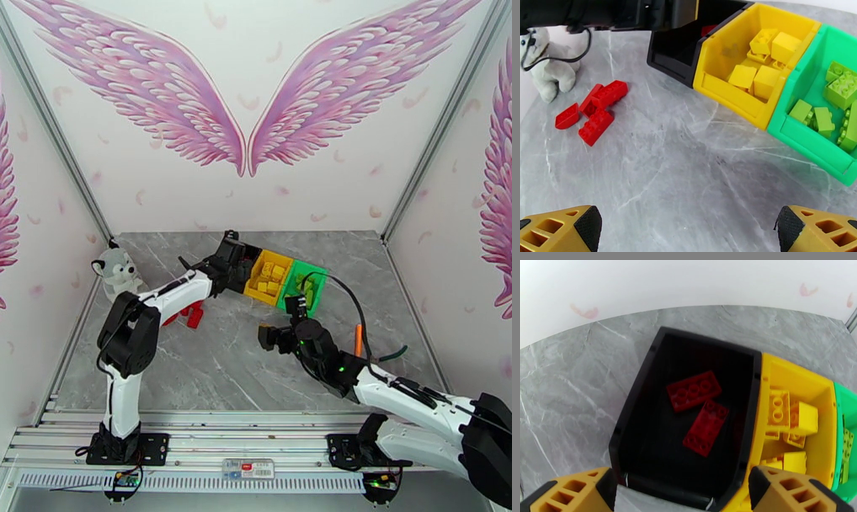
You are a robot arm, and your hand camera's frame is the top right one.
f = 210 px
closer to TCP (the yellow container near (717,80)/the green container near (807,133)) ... The green container
